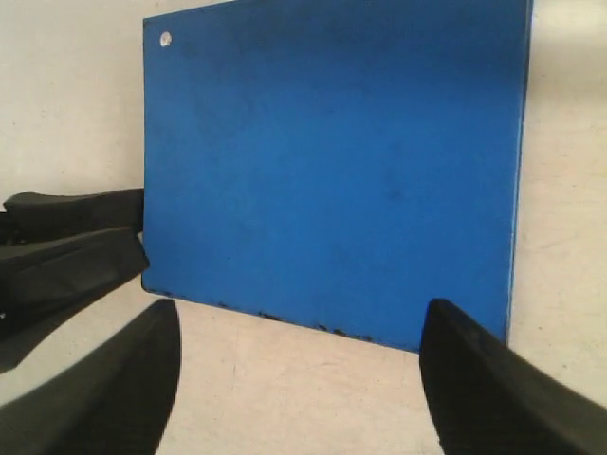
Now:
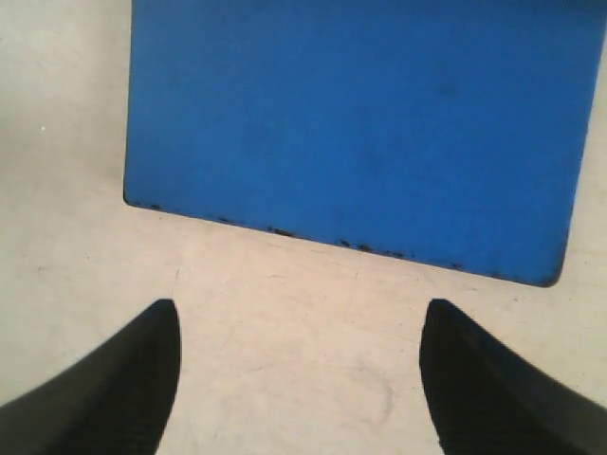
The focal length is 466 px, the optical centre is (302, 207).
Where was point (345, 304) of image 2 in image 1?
[398, 386]
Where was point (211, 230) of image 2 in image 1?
[261, 324]
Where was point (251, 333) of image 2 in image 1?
[311, 423]
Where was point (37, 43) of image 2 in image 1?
[94, 172]
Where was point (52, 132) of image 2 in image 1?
hidden
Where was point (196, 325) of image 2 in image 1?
[258, 420]
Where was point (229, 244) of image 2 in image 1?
[279, 336]
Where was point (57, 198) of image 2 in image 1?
[120, 308]
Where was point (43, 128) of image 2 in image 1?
hidden
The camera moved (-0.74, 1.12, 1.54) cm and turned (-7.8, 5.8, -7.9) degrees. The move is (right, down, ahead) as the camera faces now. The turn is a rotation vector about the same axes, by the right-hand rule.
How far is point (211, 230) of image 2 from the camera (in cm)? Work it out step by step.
Match in image 1: (261, 324)
Lens distortion: small
Without the rotation = (261, 324) rotated by (7.8, -5.8, 7.9) degrees = (203, 250)
Disparity in y = 250 − 230 = 20 px
Pixels from centre = 250 − 207 = 43 px
Depth = (focal length × move down − pixels from centre × move ahead) / disparity = (466 × 1.12 − 43 × 1.54) / 20 = (521.92 − 66.22) / 20 = 455.7 / 20 = 22.8 cm
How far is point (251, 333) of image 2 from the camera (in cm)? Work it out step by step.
Match in image 1: (311, 423)
Lens distortion: small
Without the rotation = (311, 423) rotated by (7.8, -5.8, 7.9) degrees = (240, 347)
Disparity in y = 347 − 333 = 14 px
Pixels from centre = 347 − 207 = 140 px
Depth = (focal length × move down − pixels from centre × move ahead) / disparity = (466 × 1.12 − 140 × 1.54) / 14 = (521.92 − 215.6) / 14 = 306.32 / 14 = 21.9 cm
